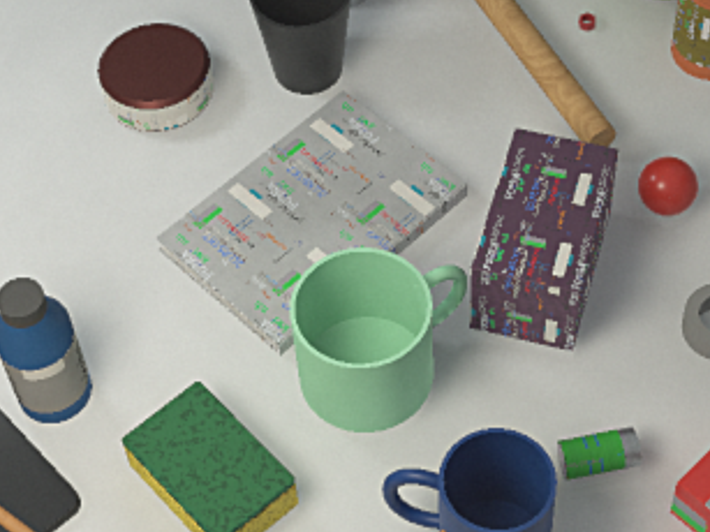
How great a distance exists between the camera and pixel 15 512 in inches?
44.46

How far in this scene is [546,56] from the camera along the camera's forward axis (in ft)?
4.27

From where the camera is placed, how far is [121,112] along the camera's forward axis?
4.254ft

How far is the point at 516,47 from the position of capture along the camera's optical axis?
4.320ft

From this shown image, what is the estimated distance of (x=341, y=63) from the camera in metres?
1.32

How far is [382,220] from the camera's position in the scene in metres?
1.24

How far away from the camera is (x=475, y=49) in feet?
4.40

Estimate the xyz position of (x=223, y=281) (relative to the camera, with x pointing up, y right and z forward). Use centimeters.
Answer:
(-1.0, -9.2, 121.4)

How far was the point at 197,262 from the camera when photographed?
4.014 feet

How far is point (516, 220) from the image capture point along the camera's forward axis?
45.54 inches
